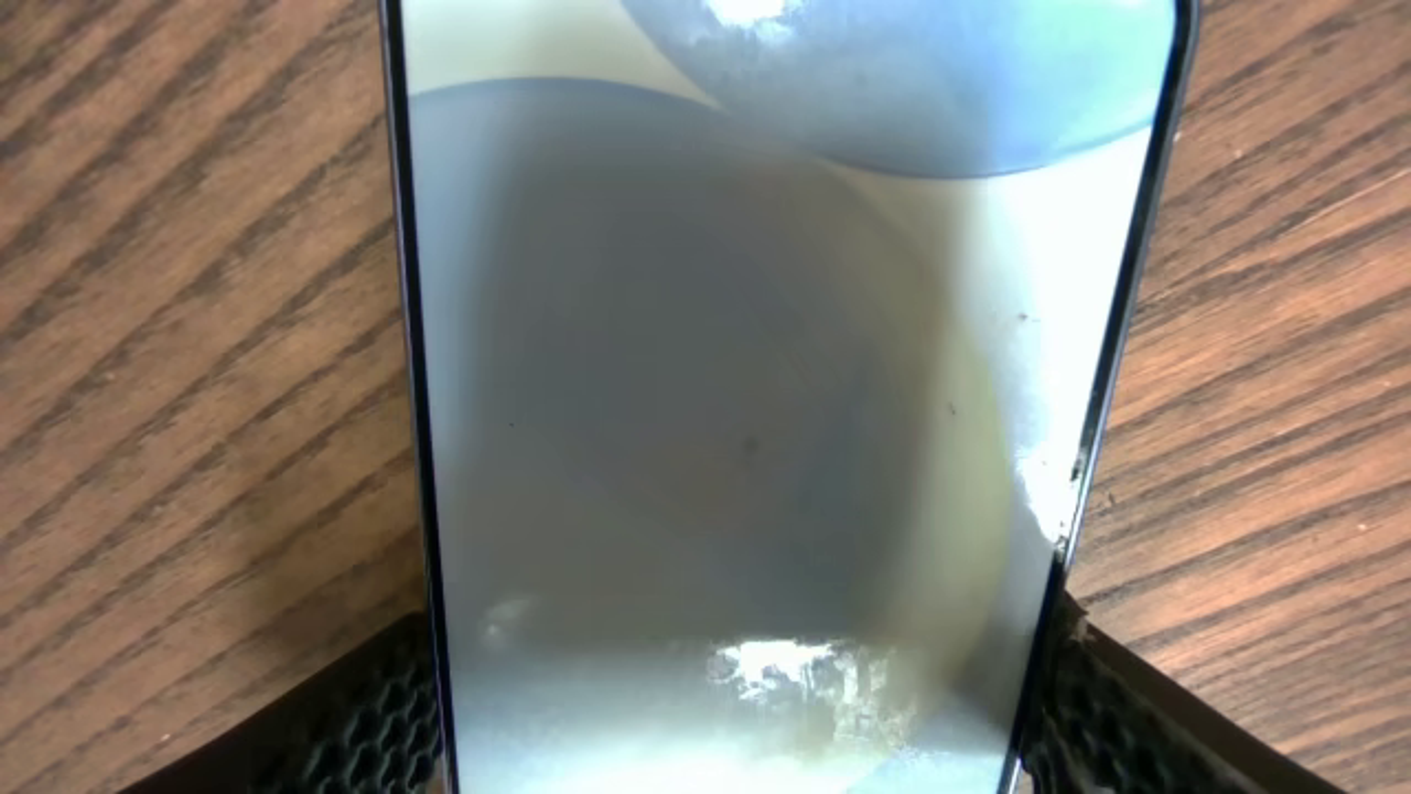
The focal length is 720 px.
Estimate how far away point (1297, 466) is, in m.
0.089
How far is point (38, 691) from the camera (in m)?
0.100
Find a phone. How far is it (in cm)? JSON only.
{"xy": [777, 210], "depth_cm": 7.1}
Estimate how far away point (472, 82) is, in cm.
6.7
